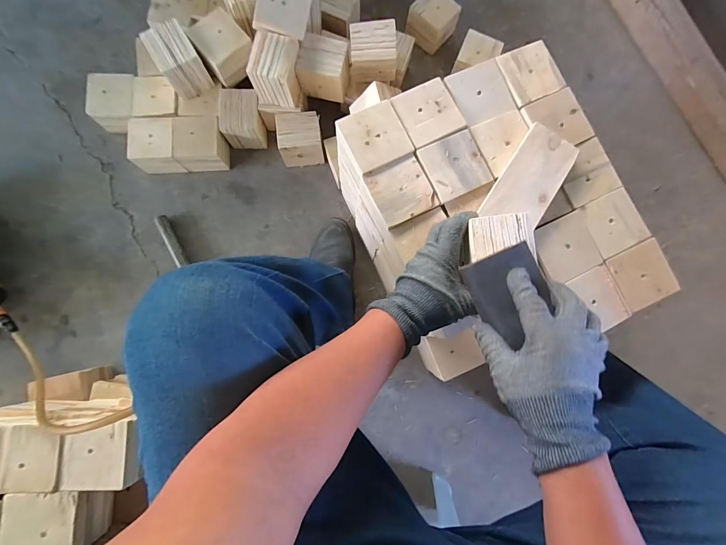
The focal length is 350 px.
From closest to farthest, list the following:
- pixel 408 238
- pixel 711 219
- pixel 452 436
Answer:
pixel 408 238
pixel 452 436
pixel 711 219

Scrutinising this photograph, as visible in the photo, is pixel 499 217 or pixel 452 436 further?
pixel 452 436

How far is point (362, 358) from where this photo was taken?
33.4 cm

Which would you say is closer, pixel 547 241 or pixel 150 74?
pixel 547 241

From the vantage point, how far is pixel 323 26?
810 millimetres

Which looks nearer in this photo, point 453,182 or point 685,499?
point 685,499

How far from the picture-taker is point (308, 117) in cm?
78.0

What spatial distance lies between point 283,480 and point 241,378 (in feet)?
0.319

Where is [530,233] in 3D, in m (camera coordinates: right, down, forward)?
(0.206, -0.047, 0.416)

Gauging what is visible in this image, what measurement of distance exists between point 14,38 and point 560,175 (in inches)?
52.45

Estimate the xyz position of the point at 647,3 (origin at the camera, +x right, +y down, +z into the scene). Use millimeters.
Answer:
(721, -678, 852)

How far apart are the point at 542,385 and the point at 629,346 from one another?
72.4 centimetres

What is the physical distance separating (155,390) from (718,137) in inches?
49.83

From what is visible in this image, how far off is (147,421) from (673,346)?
110.0 centimetres

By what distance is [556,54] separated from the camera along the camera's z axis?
903 mm

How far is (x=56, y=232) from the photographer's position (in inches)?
33.60

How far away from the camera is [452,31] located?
0.887 metres

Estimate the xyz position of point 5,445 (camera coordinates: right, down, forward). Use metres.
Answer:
(-0.490, 0.238, 0.503)

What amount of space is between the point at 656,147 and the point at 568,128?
0.563 meters

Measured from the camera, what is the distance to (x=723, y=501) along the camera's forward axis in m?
0.311

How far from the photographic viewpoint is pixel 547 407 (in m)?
0.296

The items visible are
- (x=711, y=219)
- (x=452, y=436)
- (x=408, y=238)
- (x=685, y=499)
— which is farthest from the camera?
(x=711, y=219)

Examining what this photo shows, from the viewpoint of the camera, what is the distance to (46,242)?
0.855 metres
